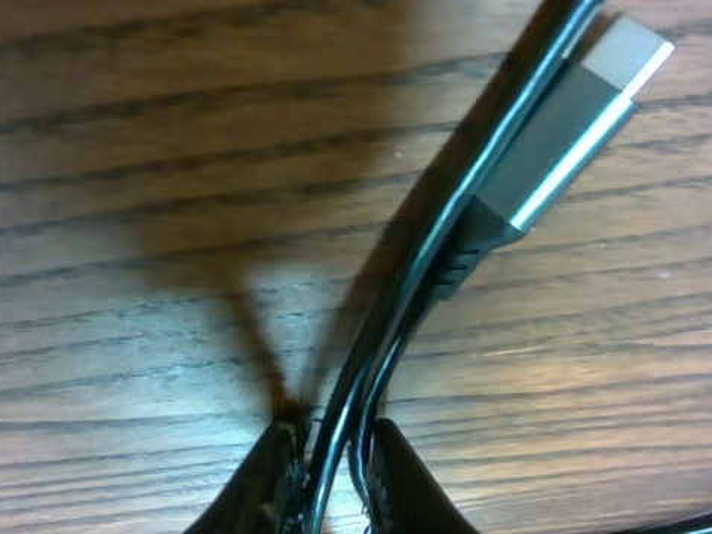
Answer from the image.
What is the true 3D distance from point (215, 132) to point (300, 251)?
A. 11 mm
B. 22 mm
C. 41 mm
Answer: B
What's the straight distance from point (668, 509) over to point (683, 390)?
A. 58 mm
B. 116 mm
Answer: A
Is the camera more than 200 mm away from point (300, 251)?
A. Yes
B. No
Answer: B
point (331, 289) further from lens than point (683, 390)
A. Yes
B. No
Answer: B
Point (668, 509) is further than point (6, 341) by how much?
A. 101 mm
B. 71 mm
Answer: B
What is the distance between the camera and point (236, 352)?
A. 35 mm
B. 54 mm
C. 84 mm
Answer: C
